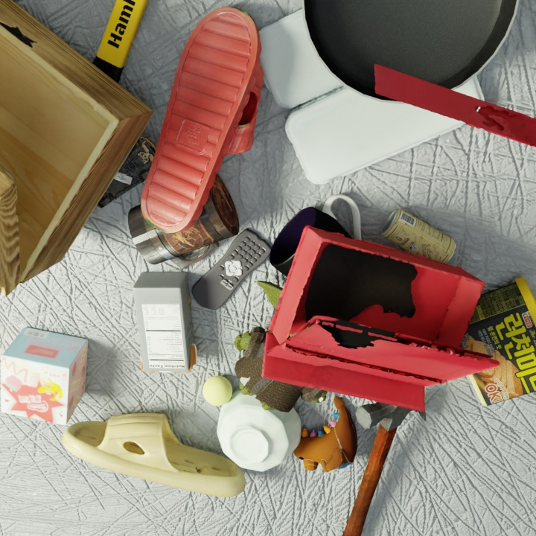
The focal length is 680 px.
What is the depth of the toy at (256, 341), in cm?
86.1
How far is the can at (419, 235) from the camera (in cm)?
79.6
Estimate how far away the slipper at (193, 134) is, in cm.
74.2
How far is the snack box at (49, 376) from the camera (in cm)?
92.2
